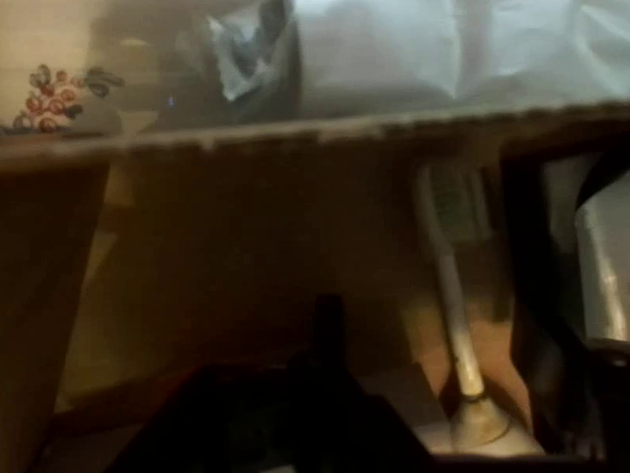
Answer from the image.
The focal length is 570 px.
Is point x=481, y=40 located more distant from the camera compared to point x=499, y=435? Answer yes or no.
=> No.
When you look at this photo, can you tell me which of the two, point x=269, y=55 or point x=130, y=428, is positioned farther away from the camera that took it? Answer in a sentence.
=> I think point x=130, y=428.
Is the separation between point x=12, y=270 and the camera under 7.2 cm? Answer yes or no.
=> No.
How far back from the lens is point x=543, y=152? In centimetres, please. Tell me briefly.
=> Approximately 15.2 cm.
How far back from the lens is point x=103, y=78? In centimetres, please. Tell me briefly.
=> Around 15.5 cm.
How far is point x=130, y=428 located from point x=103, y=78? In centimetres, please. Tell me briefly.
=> Estimated: 9.7 cm.
